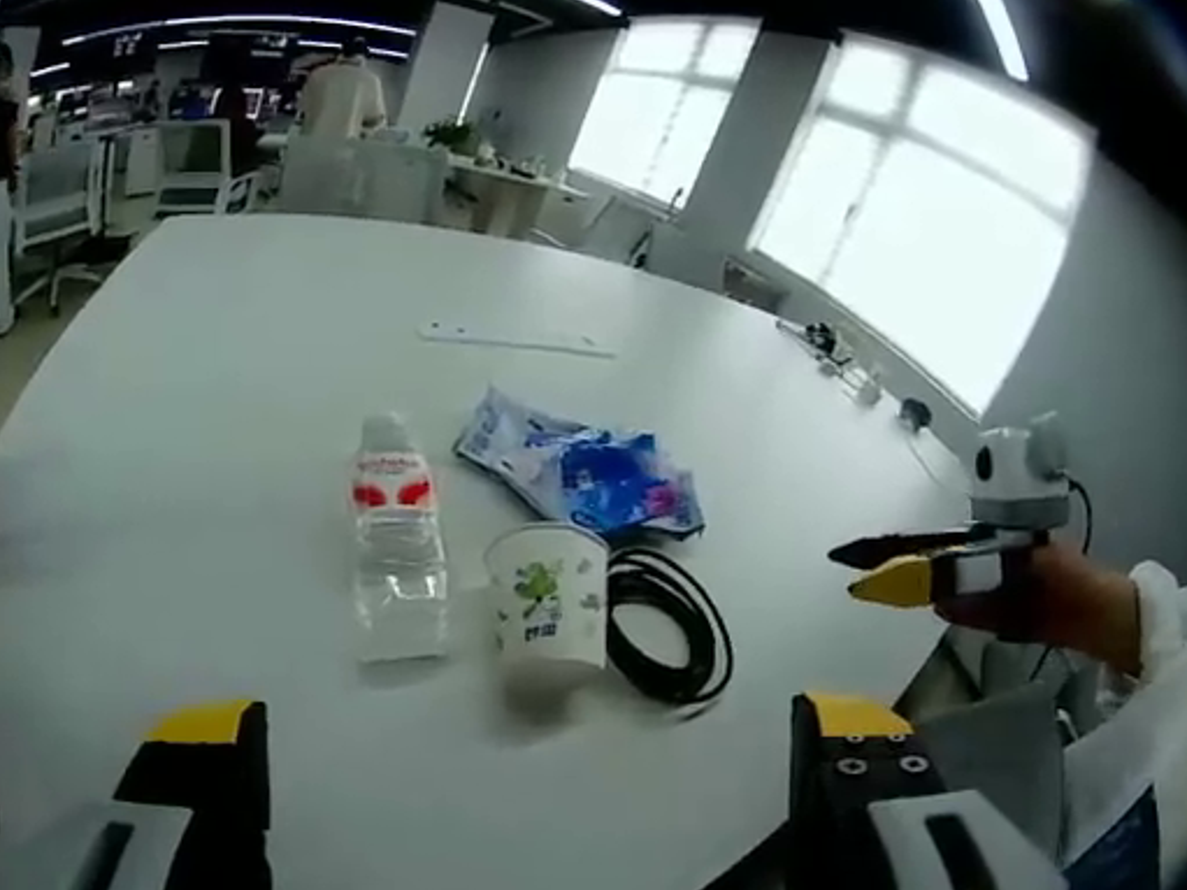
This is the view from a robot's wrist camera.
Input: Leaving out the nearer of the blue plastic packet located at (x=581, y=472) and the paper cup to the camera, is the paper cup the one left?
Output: no
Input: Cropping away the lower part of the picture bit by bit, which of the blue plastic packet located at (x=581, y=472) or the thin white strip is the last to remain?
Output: the thin white strip
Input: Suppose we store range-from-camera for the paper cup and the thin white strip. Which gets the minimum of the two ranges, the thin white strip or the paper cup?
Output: the paper cup
